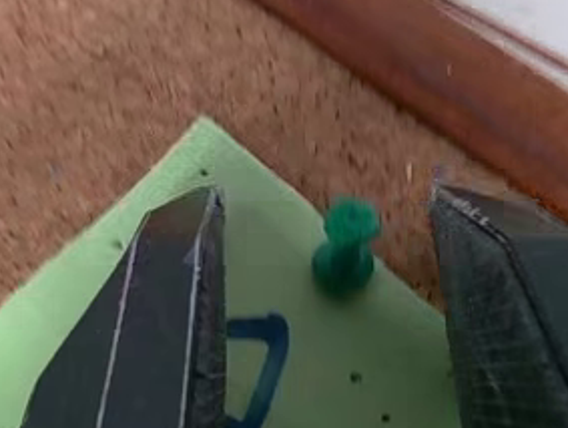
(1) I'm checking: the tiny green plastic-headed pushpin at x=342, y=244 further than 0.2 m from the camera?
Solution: nope
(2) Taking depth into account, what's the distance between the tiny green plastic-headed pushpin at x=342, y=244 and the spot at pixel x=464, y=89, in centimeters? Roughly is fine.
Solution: 4 cm
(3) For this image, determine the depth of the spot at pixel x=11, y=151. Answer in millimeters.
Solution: 111 mm
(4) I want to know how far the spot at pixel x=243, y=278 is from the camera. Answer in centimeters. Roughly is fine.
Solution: 10 cm
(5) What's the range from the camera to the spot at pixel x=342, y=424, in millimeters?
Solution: 98 mm
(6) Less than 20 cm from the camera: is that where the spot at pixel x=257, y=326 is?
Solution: yep
